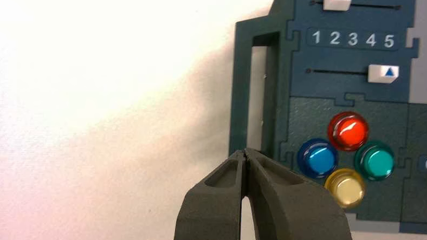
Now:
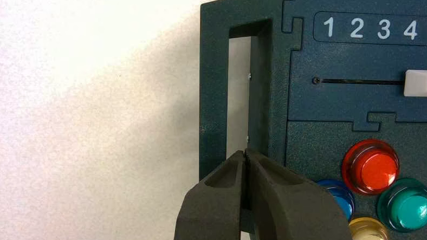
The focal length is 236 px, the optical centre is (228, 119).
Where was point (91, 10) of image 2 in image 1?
[160, 37]
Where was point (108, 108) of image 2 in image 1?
[164, 101]
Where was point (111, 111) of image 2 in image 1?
[166, 104]
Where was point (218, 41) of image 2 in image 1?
[245, 47]
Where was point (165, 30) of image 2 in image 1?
[207, 50]
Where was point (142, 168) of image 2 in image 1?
[183, 146]
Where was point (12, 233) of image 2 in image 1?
[87, 190]
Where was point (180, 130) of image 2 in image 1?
[213, 119]
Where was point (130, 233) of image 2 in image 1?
[170, 197]
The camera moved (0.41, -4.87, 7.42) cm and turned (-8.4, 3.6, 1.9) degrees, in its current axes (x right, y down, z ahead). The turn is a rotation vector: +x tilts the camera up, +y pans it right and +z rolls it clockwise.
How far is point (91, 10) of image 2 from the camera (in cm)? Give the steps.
Same point in image 1: (160, 37)
Lens distortion: small
Corrected for the turn = (160, 37) rotated by (8.4, -3.6, -1.9) degrees = (135, -4)
Disparity in x = 135 − 91 = 44 px
Pixels from centre = 135 − 228 = -93 px
Depth = (focal length × move right − pixels from centre × move ahead) ÷ disparity = (236 × 0.41 − (-93) × 7.42) ÷ 44 = (96.76 − (-690.06)) ÷ 44 = 786.82 ÷ 44 = 17.9 cm
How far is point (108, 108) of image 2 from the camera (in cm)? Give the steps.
Same point in image 1: (164, 101)
Lens distortion: small
Corrected for the turn = (164, 101) rotated by (8.4, -3.6, -1.9) degrees = (145, 67)
Disparity in y = 67 − 108 = -41 px
Pixels from centre = 67 − 119 = -52 px
Depth = (focal length × move down − pixels from centre × move ahead) ÷ disparity = (236 × (-4.87) − (-52) × 7.42) ÷ (-41) = (-1149.32 − (-385.84)) ÷ (-41) = -763.48 ÷ (-41) = 18.6 cm
